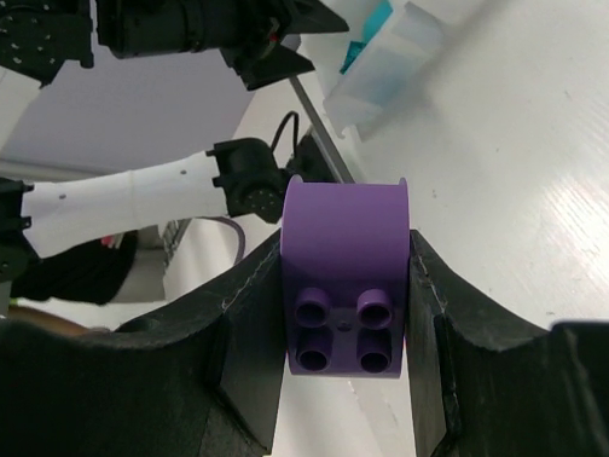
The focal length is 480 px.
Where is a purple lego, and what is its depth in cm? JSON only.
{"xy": [344, 232], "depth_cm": 11.6}
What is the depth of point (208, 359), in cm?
6.7
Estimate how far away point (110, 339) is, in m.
0.06
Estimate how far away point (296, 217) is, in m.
0.12
